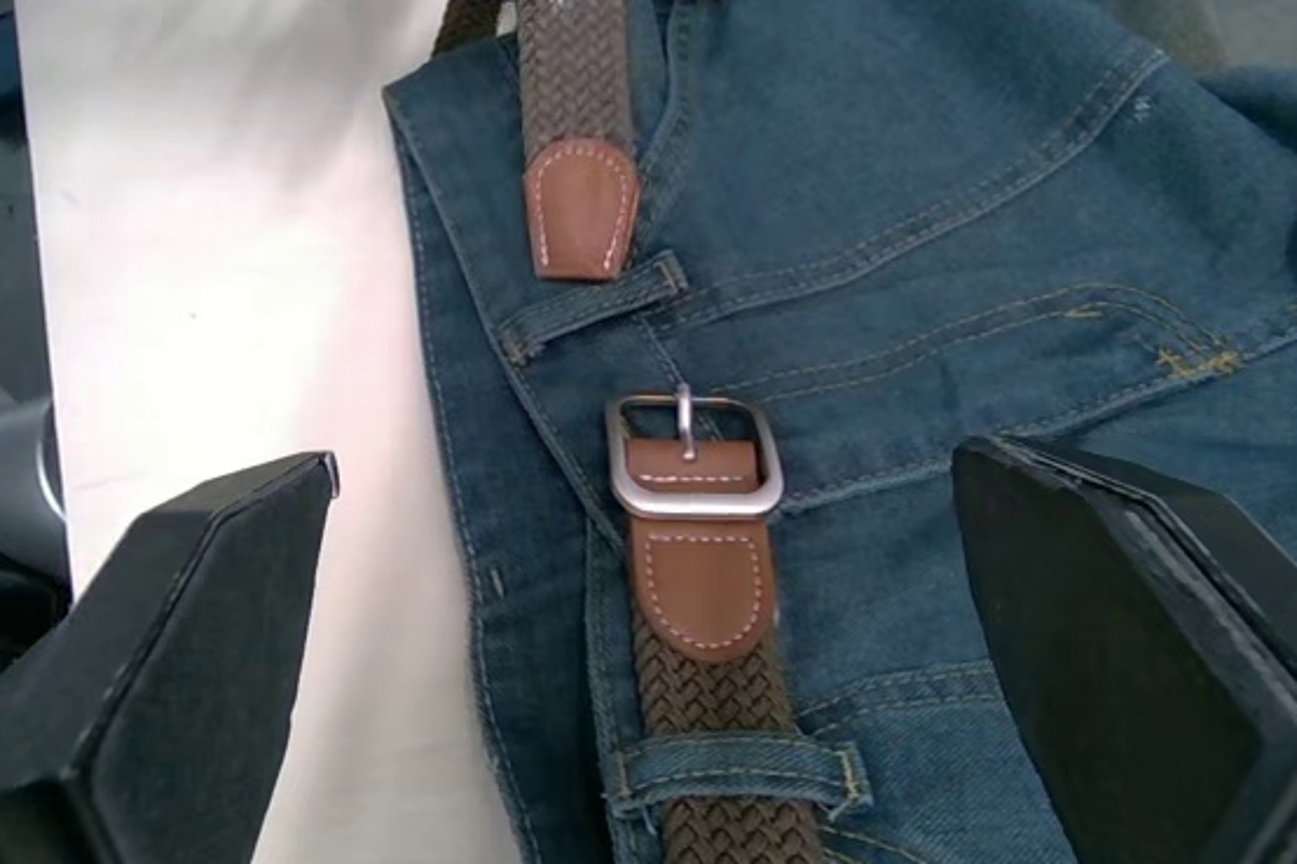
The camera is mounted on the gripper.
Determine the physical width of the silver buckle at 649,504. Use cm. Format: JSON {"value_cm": 3.9}
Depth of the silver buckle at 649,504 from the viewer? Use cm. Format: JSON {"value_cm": 20.7}
